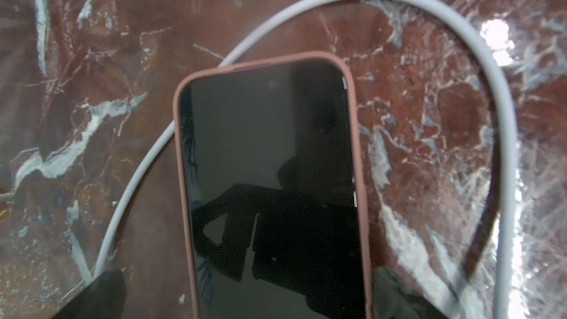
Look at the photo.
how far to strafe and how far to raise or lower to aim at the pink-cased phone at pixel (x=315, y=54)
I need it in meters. 0.028 right / 0.066 up
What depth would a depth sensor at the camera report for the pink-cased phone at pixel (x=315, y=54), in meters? 0.106
